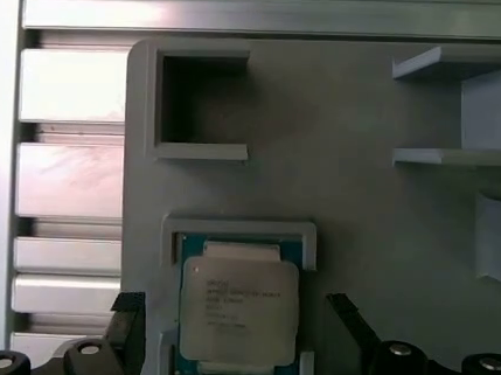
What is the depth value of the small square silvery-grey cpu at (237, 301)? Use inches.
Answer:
6.6 inches
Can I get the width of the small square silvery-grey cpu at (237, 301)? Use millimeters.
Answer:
44 millimeters
